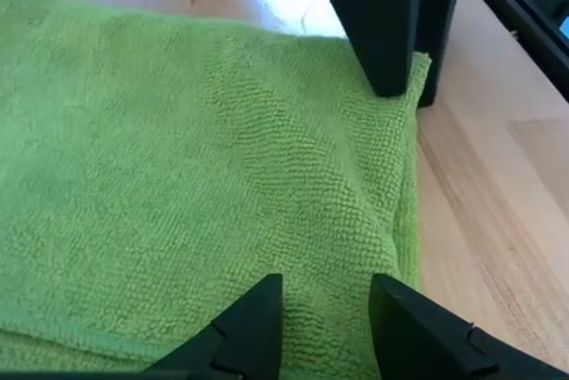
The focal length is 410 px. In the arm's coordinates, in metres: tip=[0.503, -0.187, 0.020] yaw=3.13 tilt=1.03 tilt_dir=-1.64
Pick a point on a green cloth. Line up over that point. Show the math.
Green cloth: pixel (142, 158)
Spot straight below the gripper: (321, 311)
Error right in the picture ≈ -0.064 m
Error up in the picture ≈ 0.060 m
Picture right, in the arm's axes = (cos(yaw), sin(yaw)) = (cos(3.13), sin(3.13)) = (-1.000, 0.012)
Picture up, in the arm's axes = (-sin(yaw), cos(yaw)) = (-0.012, -1.000)
Move = error right · picture right + error up · picture up = -0.064 · (-1.000, 0.012) + 0.060 · (-0.012, -1.000) = (0.063, -0.061) m
Target = tip + move = (0.503, -0.187) + (0.063, -0.061) = (0.566, -0.248) m
Distance to move = √(0.063² + (-0.061)²) = 0.088 m
Lined up before the move (within 0.02 m)? 0.088 ≥ 0.02, so no
